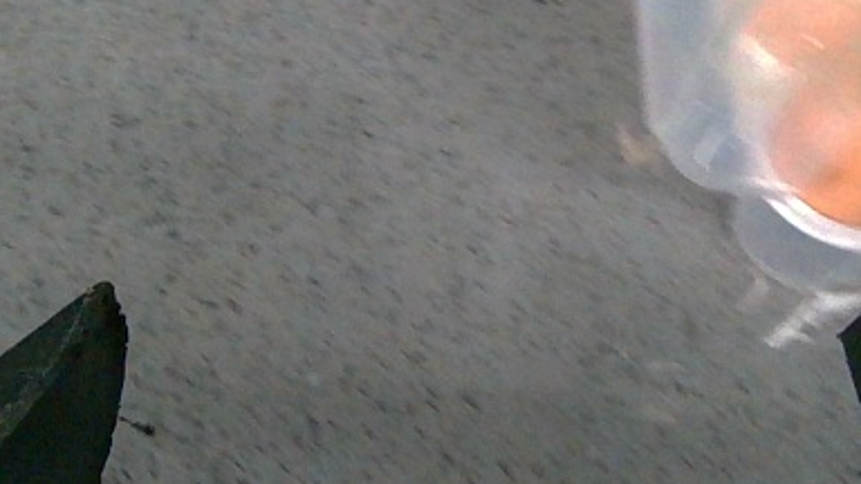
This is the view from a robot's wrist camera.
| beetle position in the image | Not in frame. |
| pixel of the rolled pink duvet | Rolled pink duvet not visible. |
